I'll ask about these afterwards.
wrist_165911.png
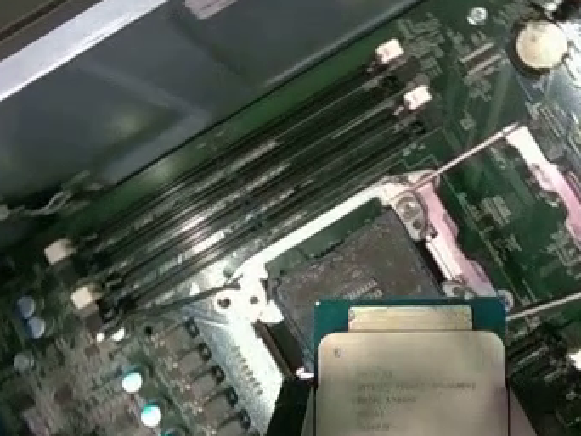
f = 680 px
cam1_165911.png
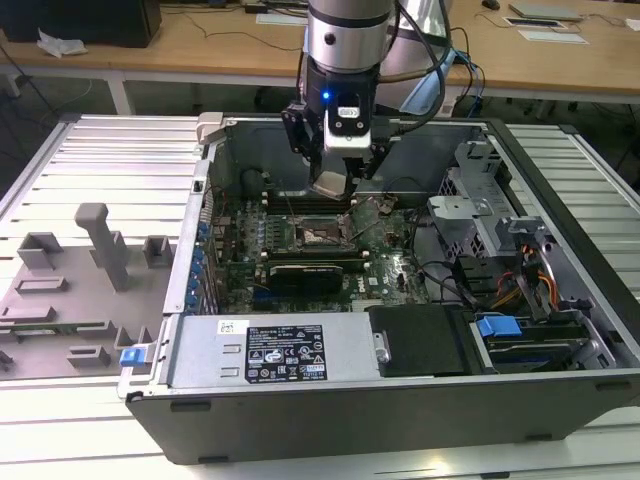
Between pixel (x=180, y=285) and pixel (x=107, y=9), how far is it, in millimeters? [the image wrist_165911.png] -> 168
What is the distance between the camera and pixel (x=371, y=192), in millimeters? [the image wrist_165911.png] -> 266
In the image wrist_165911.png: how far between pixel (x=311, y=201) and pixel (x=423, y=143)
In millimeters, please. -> 50
